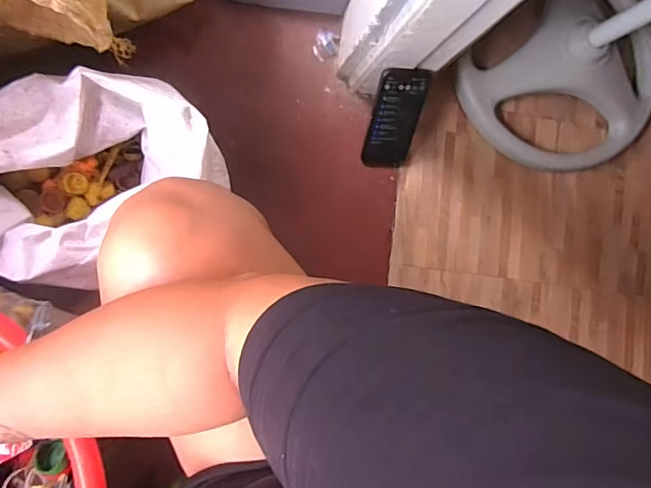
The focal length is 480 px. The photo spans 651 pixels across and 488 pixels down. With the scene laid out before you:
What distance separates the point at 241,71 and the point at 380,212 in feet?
1.100

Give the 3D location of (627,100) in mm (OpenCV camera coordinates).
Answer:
(549, -268, 928)

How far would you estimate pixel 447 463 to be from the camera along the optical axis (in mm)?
133

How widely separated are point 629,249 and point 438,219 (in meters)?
0.387

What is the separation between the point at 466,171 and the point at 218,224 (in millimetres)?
655

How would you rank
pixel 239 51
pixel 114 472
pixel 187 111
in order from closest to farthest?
pixel 114 472
pixel 187 111
pixel 239 51

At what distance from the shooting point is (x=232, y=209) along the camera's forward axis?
35.3 cm

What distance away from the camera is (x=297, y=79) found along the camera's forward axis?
2.660ft

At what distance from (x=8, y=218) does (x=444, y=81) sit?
0.714 m

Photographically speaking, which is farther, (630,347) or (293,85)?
(630,347)

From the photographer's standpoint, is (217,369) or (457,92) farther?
(457,92)

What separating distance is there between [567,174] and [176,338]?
0.889 metres

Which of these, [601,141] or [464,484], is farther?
[601,141]

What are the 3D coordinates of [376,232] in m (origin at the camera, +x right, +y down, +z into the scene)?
(0.084, -0.023, 0.840)

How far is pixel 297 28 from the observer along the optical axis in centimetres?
81.5

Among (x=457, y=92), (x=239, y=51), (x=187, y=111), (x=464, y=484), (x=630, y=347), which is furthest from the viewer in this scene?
(x=630, y=347)

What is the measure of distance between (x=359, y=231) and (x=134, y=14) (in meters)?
0.477

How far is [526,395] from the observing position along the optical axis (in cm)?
14.4

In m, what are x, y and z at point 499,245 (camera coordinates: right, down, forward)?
(0.307, 0.000, 0.898)

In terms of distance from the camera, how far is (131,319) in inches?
10.20

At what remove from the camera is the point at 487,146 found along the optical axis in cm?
90.0

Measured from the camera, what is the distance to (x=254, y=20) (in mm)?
802

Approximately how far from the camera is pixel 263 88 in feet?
2.602
